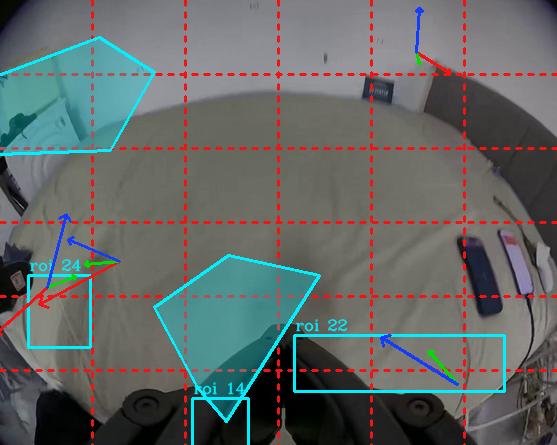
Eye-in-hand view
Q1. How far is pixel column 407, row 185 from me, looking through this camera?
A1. 13.4 inches

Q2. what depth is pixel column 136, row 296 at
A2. 8.3 inches

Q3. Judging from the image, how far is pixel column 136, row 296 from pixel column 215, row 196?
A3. 7.9 inches

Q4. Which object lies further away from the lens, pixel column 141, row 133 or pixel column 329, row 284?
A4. Pixel column 141, row 133

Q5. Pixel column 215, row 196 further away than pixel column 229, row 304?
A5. Yep

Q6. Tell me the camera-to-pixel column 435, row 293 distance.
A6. 8.0 inches

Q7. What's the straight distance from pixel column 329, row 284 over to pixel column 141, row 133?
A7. 31.0 inches

